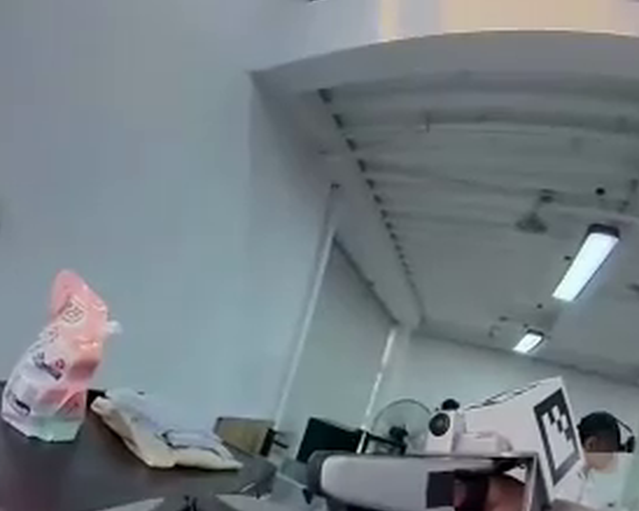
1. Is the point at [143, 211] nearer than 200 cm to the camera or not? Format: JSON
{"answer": true}
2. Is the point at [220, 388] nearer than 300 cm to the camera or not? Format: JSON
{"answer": true}
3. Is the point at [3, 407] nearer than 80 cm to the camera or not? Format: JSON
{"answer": true}
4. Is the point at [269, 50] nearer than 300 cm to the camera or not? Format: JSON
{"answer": true}
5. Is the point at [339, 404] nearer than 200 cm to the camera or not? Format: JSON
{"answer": false}
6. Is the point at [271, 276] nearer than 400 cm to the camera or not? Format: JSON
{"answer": true}
